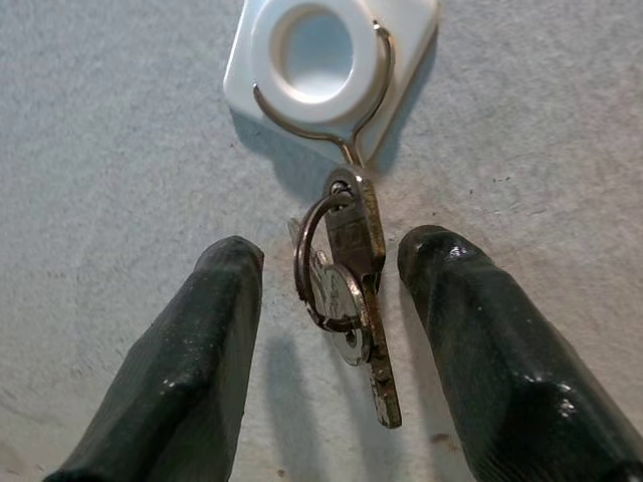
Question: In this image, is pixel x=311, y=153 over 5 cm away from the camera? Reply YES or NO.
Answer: YES

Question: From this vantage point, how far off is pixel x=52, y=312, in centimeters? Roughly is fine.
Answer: Roughly 16 cm

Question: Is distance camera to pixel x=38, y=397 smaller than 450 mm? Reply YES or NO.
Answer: YES

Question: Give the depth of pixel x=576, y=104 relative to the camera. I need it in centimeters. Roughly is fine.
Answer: Roughly 9 cm

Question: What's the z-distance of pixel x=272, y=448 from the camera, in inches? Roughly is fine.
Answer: Roughly 6 in

